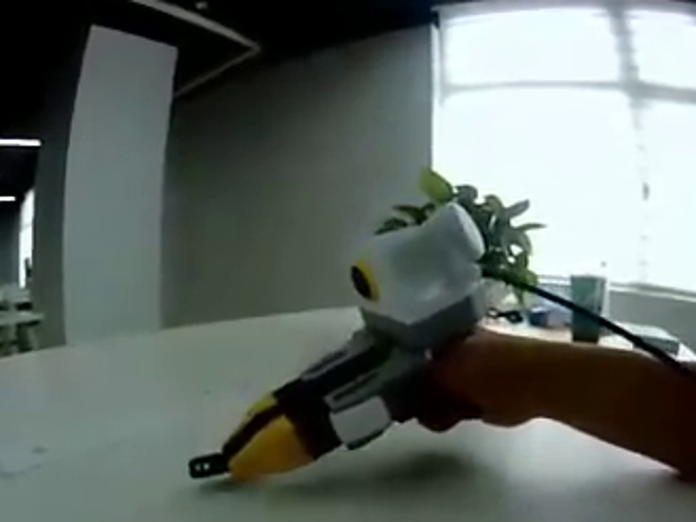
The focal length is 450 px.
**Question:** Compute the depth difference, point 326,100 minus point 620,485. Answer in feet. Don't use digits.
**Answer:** Nine feet

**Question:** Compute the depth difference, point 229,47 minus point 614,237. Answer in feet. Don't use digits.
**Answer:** Three feet

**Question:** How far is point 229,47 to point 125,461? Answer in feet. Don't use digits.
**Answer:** Eleven feet

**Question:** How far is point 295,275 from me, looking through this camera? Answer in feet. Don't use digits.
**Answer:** Nine feet

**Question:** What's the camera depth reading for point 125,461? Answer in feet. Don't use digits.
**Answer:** One foot

